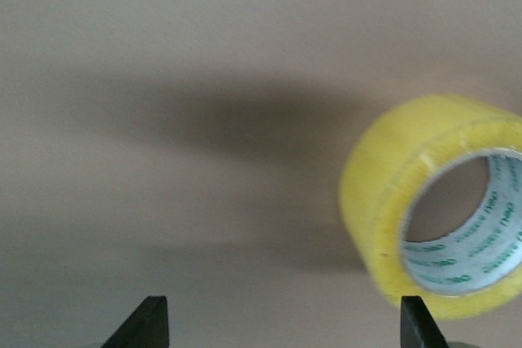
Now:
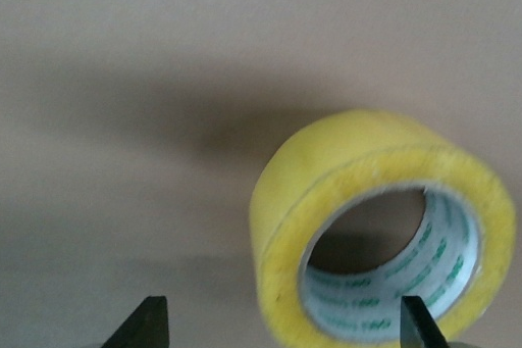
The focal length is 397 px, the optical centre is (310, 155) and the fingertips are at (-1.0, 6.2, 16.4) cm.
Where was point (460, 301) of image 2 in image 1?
out of view
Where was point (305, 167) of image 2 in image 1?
[399, 143]
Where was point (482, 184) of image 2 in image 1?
out of view
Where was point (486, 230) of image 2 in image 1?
out of view
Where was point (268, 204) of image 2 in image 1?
[367, 179]
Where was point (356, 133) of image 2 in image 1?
[439, 111]
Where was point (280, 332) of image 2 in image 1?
[383, 284]
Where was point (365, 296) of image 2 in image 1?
[442, 258]
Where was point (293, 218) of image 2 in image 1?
[397, 186]
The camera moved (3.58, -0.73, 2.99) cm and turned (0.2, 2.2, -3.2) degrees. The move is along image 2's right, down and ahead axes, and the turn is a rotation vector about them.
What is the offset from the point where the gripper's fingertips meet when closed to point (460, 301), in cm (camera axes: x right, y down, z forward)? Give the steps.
Match in image 1: out of view, so can't triangulate
Estimated depth: about 17.3 cm
Right of the camera = (x - centre x) * depth / focal length = (460 - 310) * 17.3 / 397 = 6.5 cm
Down from the camera = (y - centre y) * depth / focal length = (301 - 155) * 17.3 / 397 = 6.4 cm
From the fingertips = (right, down, depth) - fingertips = (6.5, 6.4, 17.3) - (-1.0, 6.2, 16.4) = (7.5, 0.2, 0.9) cm
If I closed now, would that point be between the fingertips? no
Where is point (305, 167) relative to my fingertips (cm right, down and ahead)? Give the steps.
Match in image 1: (399, 143)
Lens distortion: small
Without the rotation = (399, 143) rotated by (-0.2, -2.2, 3.2) degrees = (384, 149)
Parallax in x = 384 - 305 = 79 px
Pixels from centre = 384 - 310 = 74 px
Depth = (focal length * move right - pixels from centre * move ahead) / parallax = (397 * 3.58 - 74 * 2.99) / 79 = (1421.26 - 221.26) / 79 = 1200 / 79 = 15.2 cm
Right of the camera = (x - centre x) * depth / focal length = (305 - 310) * 15.2 / 397 = -0.2 cm
Down from the camera = (y - centre y) * depth / focal length = (167 - 155) * 15.2 / 397 = 0.5 cm
From the fingertips = (right, down, depth) - fingertips = (-0.2, 0.5, 15.2) - (-1.0, 6.2, 16.4) = (0.8, -5.7, -1.2) cm
If I closed now, would that point be between the fingertips? no
